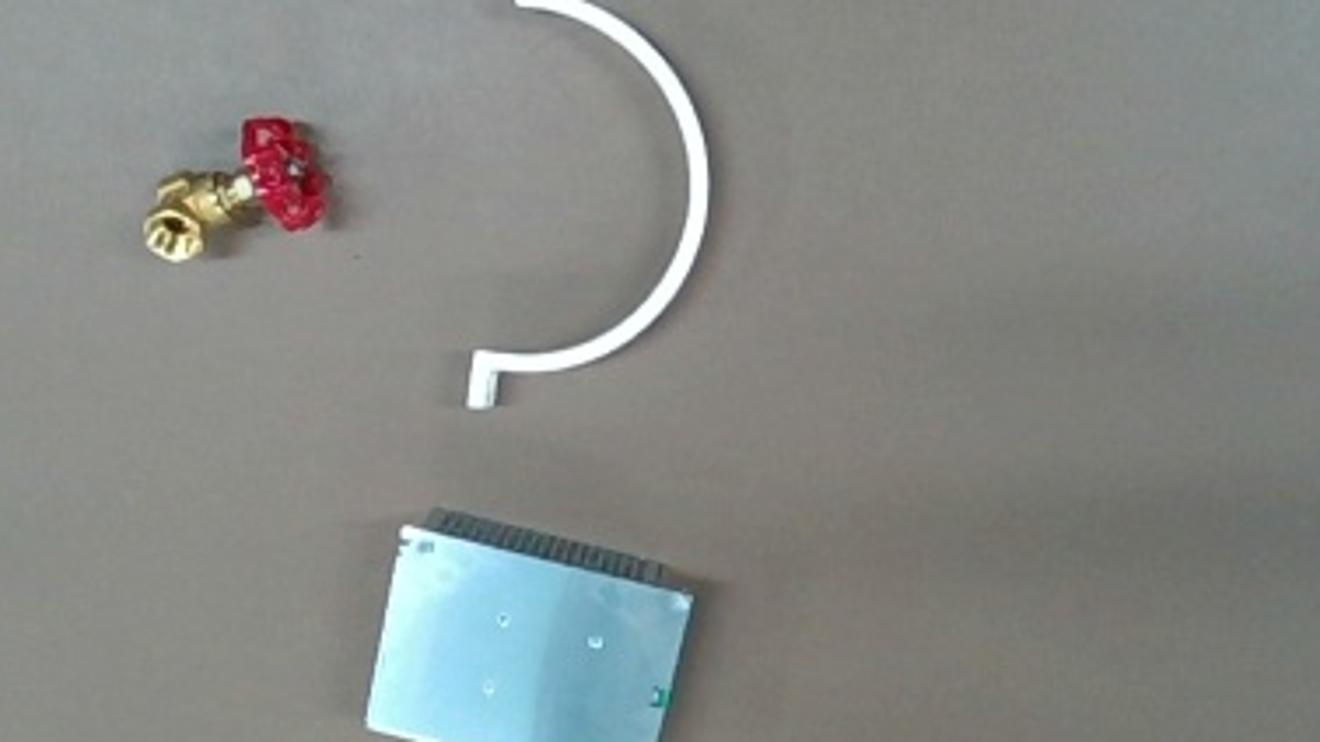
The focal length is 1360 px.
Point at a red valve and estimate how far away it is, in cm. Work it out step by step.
Pixel: (274, 155)
Opposite edges: (260, 121), (312, 225)
Span in the image = sqrt((312 - 260)**2 + (225 - 121)**2) = 116 px
True span ~ 4.8 cm
Depth = focal length * true span / span in the image = 1360 * 4.8 / 116 = 56.3 cm
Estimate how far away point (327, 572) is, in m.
0.640
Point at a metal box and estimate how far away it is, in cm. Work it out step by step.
Pixel: (533, 645)
Opposite edges: (387, 614), (673, 685)
Span in the image = sqrt((673 - 387)**2 + (685 - 614)**2) = 295 px
True span ~ 13.0 cm
Depth = focal length * true span / span in the image = 1360 * 13.0 / 295 = 59.9 cm
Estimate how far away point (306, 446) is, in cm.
63.0
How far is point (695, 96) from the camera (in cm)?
58.4
